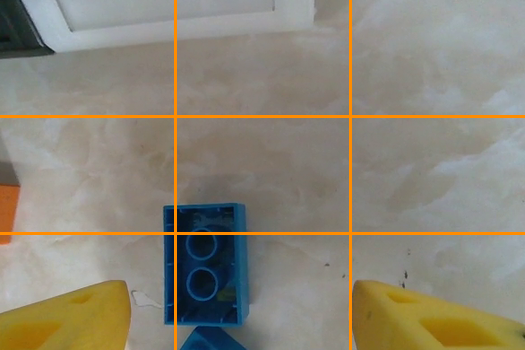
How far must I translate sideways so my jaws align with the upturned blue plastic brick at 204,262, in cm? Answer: Left by 1.4 cm
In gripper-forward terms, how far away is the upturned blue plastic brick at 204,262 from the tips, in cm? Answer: 4.5 cm
